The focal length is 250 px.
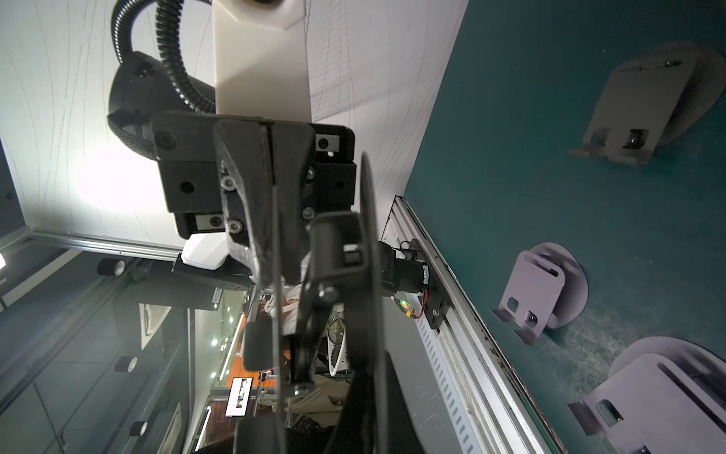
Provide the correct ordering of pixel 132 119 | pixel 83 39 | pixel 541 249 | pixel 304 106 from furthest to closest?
1. pixel 83 39
2. pixel 541 249
3. pixel 132 119
4. pixel 304 106

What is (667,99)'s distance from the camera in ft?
0.667

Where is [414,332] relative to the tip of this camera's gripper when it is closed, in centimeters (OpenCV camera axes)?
(8.3, 16.1, 42.9)

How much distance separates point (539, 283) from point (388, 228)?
501 mm

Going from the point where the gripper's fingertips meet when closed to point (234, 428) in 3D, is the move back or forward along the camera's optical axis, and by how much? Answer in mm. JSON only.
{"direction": "back", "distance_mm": 31}

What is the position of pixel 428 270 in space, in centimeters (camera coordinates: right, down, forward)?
(11.0, 8.9, 49.5)

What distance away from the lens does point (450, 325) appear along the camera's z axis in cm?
42.7

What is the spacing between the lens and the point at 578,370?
23.8cm

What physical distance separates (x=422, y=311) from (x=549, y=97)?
1.228ft

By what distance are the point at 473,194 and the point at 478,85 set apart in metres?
0.186

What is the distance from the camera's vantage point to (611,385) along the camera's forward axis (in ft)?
0.646

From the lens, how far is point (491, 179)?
38.6 cm

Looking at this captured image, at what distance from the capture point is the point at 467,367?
1.222 feet

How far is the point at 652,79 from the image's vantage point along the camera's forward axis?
0.697ft

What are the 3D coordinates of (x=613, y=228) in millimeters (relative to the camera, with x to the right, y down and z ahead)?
(217, 6, 229)

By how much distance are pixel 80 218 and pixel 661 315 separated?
42.19 inches

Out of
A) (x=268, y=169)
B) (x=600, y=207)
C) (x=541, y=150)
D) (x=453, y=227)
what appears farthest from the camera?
(x=453, y=227)

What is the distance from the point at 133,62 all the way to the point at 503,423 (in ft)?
1.539

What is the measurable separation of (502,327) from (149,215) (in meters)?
0.832

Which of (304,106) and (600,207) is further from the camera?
(600,207)

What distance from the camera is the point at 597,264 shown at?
0.236 m

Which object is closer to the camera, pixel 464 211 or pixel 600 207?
pixel 600 207

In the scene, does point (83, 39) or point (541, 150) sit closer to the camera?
point (541, 150)

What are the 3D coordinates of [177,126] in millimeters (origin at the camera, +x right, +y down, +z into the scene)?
(-98, -44, 128)

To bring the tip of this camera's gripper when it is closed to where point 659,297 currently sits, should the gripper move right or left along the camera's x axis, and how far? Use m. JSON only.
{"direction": "right", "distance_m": 0.214}

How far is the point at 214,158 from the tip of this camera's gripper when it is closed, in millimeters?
129

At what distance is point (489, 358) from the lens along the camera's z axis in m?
0.335
